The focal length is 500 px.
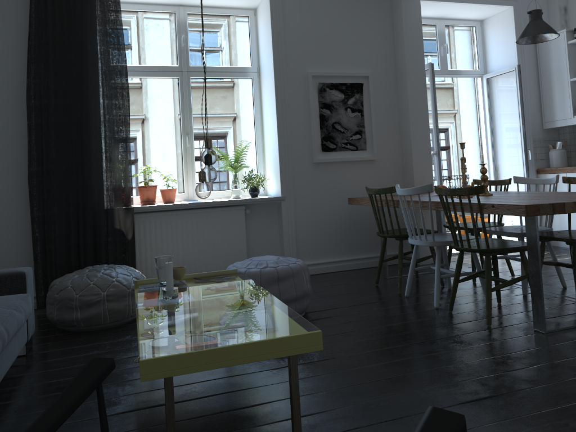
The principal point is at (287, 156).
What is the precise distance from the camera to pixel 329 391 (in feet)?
7.03

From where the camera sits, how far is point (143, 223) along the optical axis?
434 cm

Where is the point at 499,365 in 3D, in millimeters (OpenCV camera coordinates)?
(986, 972, 2305)

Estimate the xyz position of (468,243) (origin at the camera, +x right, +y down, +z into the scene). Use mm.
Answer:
(1105, 531, 3025)

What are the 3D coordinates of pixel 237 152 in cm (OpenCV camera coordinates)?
(-50, -4, 486)

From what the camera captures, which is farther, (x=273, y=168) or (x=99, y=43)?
(x=273, y=168)

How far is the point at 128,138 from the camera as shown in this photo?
13.8 feet

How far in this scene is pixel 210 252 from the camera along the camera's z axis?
14.8ft

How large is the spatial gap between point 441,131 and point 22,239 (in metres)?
13.2

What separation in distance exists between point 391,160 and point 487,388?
3185mm

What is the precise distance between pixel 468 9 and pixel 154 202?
13.4 feet

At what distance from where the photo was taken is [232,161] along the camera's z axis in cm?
485

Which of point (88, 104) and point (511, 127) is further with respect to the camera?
point (511, 127)

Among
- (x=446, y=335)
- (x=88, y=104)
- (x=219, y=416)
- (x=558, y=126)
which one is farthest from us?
(x=558, y=126)

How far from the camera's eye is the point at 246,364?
2.52 metres

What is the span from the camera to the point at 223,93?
16.8 feet

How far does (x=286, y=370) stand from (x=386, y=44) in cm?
369

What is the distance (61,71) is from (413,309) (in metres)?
3.29

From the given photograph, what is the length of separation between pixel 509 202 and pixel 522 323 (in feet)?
2.38

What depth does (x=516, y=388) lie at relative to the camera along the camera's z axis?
6.75 feet

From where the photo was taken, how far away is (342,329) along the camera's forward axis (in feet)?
9.82

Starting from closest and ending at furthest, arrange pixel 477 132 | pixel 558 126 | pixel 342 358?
pixel 342 358, pixel 558 126, pixel 477 132

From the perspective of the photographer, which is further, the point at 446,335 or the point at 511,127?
the point at 511,127
